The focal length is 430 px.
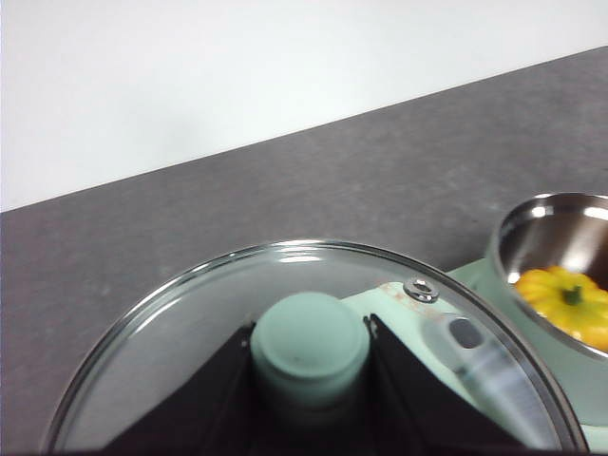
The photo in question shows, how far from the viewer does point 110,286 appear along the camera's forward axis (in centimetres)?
48.1

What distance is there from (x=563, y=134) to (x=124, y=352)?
70.7cm

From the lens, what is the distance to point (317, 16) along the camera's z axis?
23.09 inches

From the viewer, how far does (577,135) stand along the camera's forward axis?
0.659 metres

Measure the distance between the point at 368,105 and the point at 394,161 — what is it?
5.79 inches

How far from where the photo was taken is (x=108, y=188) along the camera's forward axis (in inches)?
23.83

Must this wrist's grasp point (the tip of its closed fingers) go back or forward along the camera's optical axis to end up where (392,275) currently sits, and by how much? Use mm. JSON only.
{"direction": "forward", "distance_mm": 45}

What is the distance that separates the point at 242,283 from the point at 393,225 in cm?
38.6

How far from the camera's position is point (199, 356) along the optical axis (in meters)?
0.155

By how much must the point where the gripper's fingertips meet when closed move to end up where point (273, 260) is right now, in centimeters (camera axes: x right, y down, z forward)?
(-1.6, -1.3, 4.8)

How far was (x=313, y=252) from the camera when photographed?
186 millimetres

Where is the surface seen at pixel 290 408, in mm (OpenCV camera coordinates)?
(-5, 42, 100)

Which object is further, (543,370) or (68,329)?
(68,329)

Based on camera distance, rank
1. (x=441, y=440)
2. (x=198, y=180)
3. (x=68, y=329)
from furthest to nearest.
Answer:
1. (x=198, y=180)
2. (x=68, y=329)
3. (x=441, y=440)

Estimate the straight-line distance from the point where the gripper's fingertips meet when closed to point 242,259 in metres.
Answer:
0.056

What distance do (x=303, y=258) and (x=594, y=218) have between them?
0.272 metres

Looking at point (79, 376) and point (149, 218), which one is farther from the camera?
point (149, 218)

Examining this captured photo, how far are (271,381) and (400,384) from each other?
0.031m

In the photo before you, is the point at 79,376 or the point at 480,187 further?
the point at 480,187

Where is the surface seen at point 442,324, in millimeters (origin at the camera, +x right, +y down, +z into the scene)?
(49, 36, 162)

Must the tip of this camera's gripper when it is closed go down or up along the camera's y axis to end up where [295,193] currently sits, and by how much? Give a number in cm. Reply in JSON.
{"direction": "up", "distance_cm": 7.5}

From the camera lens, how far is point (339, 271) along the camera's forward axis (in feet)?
0.591

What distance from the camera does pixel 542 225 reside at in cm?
34.2

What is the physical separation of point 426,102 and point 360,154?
7.60 inches

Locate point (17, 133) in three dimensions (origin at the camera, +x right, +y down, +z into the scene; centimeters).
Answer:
(-35.4, -11.5, 52.3)

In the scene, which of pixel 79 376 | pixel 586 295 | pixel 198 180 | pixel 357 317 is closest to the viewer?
pixel 357 317

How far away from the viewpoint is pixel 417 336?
159mm
